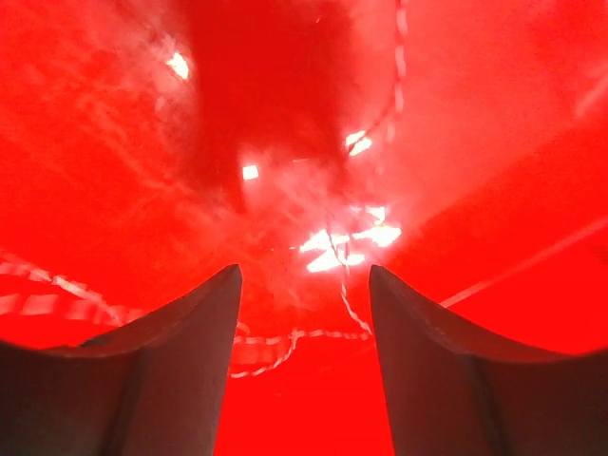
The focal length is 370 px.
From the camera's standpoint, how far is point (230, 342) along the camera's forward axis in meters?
0.130

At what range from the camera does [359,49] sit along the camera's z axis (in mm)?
128

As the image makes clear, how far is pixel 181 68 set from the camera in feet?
0.412

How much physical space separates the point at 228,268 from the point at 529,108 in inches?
5.29

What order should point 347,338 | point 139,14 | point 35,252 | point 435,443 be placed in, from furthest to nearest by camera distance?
point 347,338, point 35,252, point 139,14, point 435,443

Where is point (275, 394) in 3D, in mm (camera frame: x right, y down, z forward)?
(-19, 105, 240)

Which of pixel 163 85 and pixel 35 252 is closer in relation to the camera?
pixel 163 85

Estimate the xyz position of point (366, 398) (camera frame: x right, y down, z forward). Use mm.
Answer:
(36, 98, 220)

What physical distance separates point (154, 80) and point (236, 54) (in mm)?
30

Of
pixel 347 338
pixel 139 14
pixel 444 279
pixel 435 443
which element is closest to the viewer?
pixel 435 443

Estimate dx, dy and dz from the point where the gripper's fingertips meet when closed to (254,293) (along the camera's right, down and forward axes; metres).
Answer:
(-0.026, 0.015, 0.049)

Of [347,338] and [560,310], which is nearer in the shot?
[560,310]

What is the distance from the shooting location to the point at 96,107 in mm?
131

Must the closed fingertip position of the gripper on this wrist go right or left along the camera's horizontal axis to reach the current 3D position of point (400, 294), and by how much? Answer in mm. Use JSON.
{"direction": "right", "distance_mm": 29}

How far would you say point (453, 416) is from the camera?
0.213ft

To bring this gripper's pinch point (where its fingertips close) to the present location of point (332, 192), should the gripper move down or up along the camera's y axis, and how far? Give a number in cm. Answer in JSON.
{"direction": "up", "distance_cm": 3.6}

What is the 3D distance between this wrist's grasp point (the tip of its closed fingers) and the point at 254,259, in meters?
0.043

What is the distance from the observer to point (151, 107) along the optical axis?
0.437 ft

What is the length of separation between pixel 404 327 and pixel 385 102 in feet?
0.284

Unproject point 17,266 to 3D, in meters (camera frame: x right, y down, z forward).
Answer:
(-0.134, 0.016, 0.171)

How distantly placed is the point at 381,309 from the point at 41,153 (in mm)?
138

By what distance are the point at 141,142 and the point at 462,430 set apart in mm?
138

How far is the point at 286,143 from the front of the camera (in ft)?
0.484

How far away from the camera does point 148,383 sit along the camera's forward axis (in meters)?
0.065

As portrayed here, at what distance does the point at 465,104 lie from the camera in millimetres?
144

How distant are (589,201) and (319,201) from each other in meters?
0.131

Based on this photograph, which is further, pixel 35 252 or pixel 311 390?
pixel 311 390
